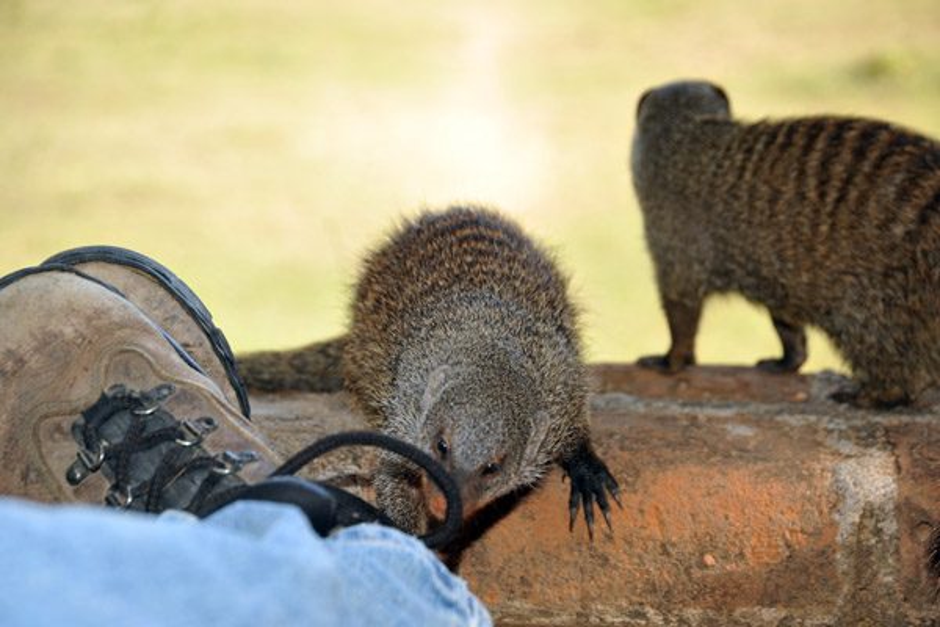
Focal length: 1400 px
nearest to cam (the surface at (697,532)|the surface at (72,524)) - the surface at (72,524)
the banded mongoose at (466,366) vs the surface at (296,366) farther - the surface at (296,366)
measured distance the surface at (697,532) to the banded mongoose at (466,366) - 15.1 centimetres
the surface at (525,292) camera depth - 83.5 centimetres
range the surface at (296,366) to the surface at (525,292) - 18.9 centimetres
